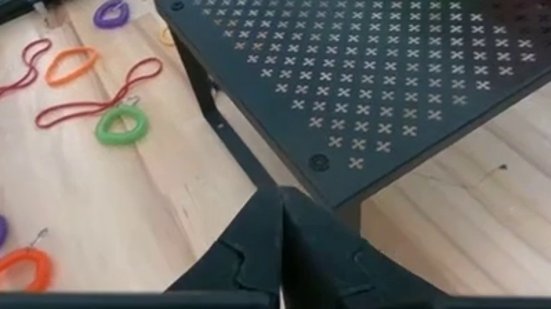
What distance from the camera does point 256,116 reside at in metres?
0.238

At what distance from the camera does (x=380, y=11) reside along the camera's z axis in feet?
0.907

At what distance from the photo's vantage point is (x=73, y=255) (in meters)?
0.354

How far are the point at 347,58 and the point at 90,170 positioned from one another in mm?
269

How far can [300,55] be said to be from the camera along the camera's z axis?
262 mm

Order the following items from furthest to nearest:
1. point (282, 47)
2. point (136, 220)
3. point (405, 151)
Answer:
1. point (136, 220)
2. point (282, 47)
3. point (405, 151)

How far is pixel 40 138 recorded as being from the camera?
43.7 centimetres

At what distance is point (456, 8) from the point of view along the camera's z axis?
0.882 ft

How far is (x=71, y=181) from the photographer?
40.0 cm

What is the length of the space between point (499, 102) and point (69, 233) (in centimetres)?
32.8

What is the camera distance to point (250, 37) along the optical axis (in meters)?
0.277

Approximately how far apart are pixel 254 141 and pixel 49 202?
192mm

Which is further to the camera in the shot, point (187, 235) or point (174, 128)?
point (174, 128)

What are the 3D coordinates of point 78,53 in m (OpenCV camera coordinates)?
(-0.238, -0.122, 0.516)

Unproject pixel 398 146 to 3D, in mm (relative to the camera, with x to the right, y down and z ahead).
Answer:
(57, -4, 215)

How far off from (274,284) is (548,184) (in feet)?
1.135

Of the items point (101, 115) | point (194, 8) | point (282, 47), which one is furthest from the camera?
point (101, 115)

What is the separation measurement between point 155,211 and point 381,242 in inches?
7.12

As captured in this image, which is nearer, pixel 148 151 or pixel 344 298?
pixel 344 298

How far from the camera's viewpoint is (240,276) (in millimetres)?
64

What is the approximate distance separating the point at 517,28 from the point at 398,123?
0.315 feet

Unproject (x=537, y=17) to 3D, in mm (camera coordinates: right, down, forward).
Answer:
(146, -77, 255)

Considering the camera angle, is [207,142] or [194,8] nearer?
[194,8]
